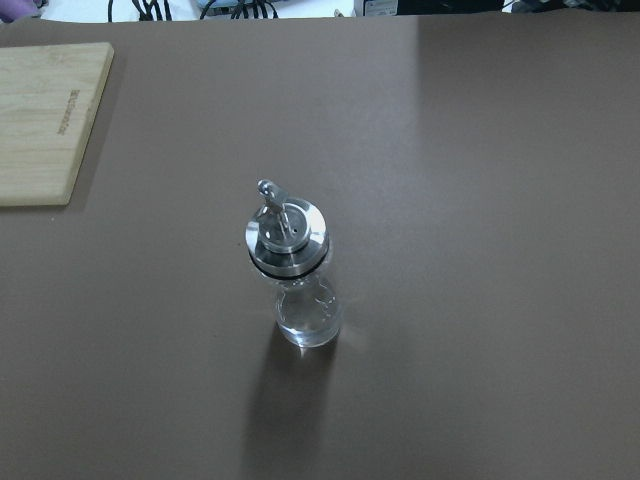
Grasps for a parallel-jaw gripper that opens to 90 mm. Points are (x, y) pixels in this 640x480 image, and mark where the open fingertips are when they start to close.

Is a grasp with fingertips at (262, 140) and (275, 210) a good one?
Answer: No

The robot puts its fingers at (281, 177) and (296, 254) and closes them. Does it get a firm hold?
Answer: Yes

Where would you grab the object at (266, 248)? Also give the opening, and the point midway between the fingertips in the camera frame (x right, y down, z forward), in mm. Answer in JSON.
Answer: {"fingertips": [[222, 226], [329, 206]], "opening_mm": 66, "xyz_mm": [-27, -13, 279]}

